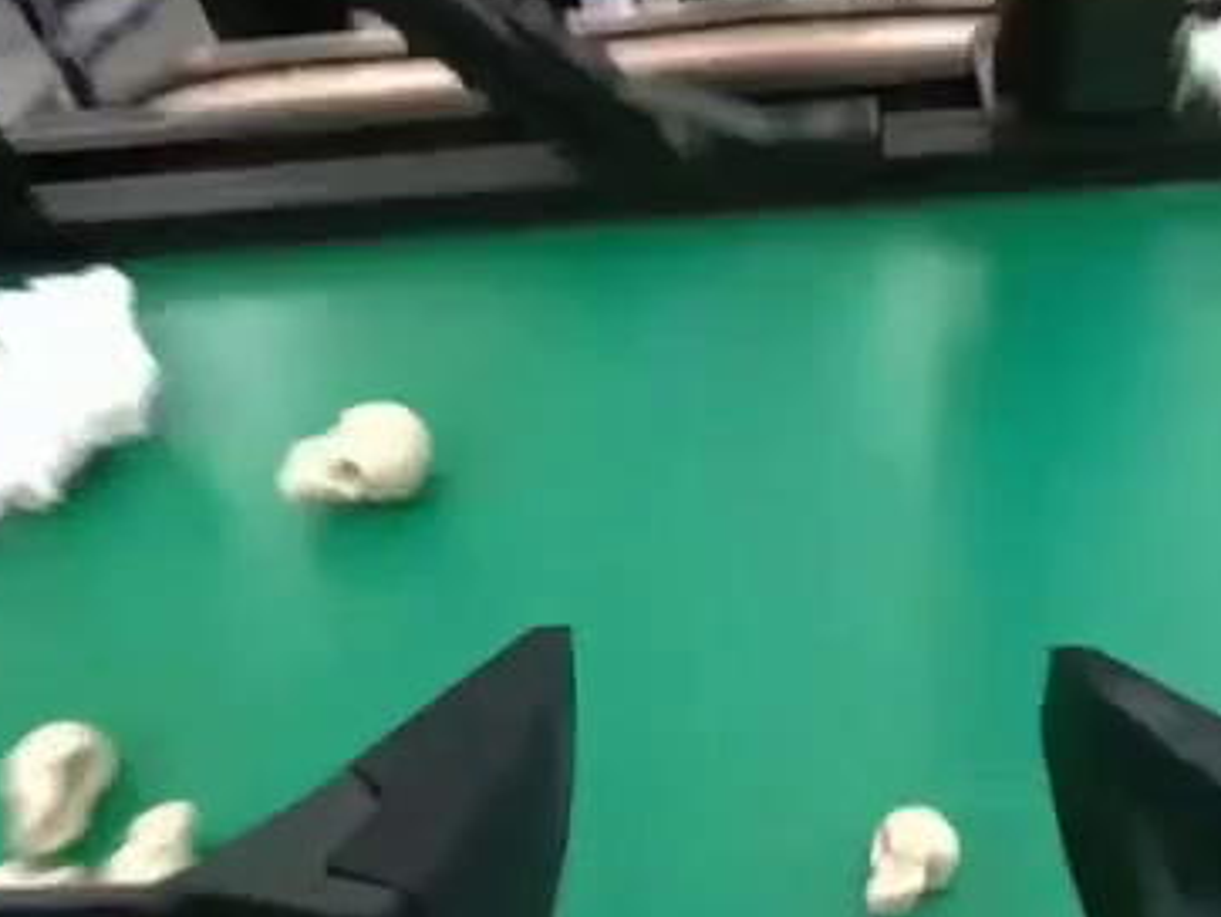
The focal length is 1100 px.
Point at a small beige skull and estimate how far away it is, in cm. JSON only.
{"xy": [909, 861], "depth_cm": 18.3}
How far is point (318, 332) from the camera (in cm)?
31.6
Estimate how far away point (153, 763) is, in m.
0.215
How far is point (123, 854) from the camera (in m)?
0.195
